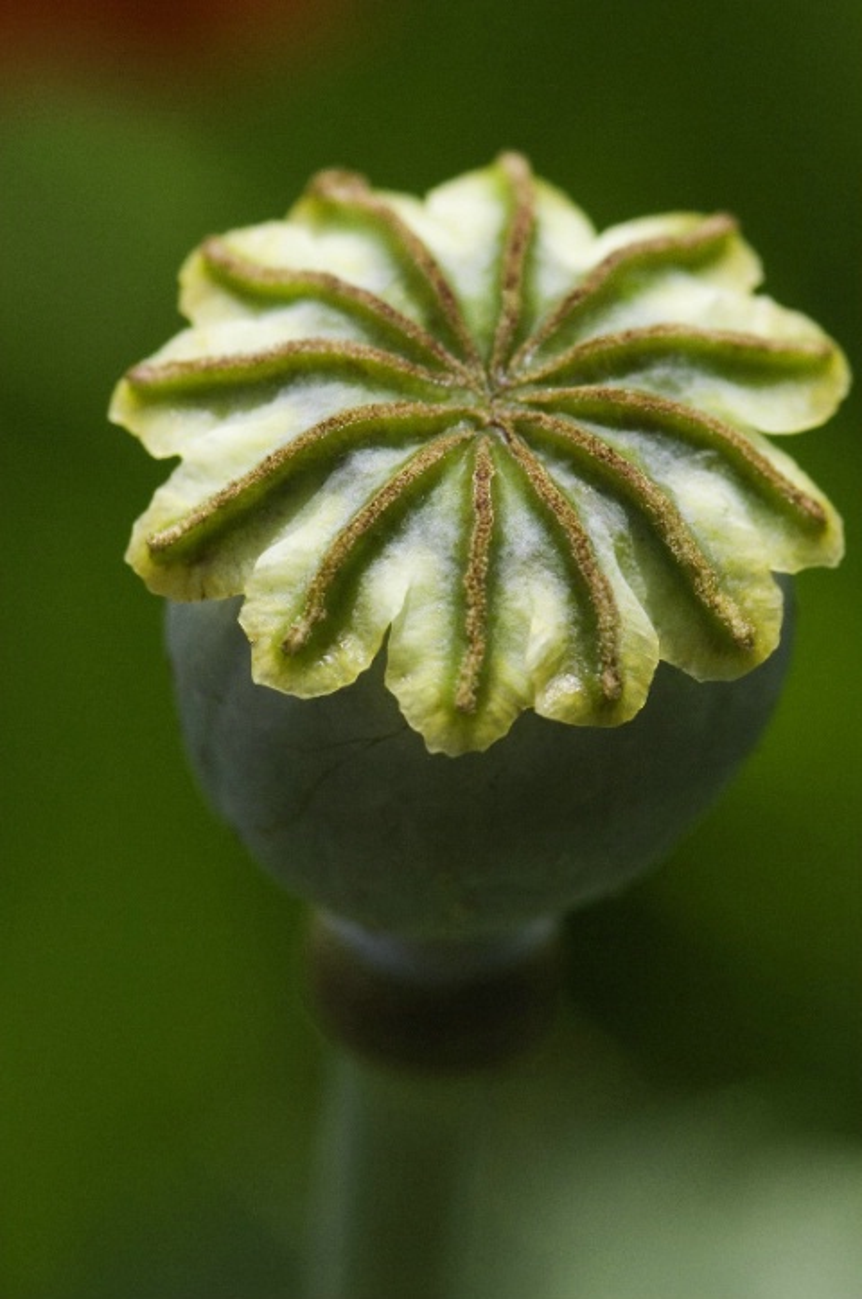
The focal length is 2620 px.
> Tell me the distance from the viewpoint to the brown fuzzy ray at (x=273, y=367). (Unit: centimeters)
11.3 cm
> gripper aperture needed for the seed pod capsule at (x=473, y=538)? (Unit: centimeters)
2.8 cm
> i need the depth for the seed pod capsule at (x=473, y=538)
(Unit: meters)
0.107 m
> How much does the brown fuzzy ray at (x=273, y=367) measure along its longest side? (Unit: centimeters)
1.4 cm
